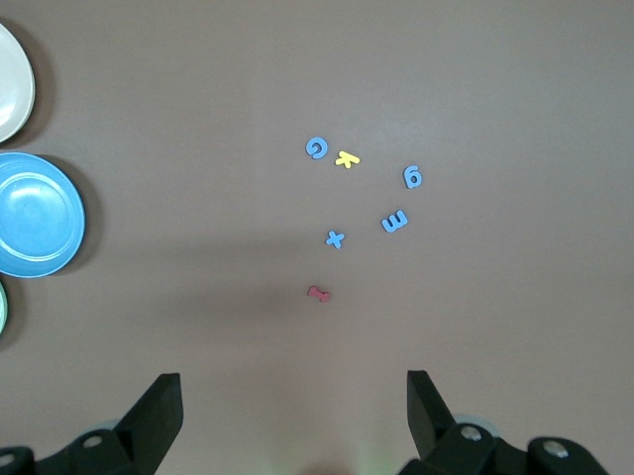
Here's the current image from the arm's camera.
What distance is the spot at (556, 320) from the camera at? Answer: 630 mm
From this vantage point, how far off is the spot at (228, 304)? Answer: 637 mm
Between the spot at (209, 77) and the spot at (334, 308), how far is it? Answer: 413 mm
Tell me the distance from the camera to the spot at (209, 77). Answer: 582 mm
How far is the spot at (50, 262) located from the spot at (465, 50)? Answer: 731 mm
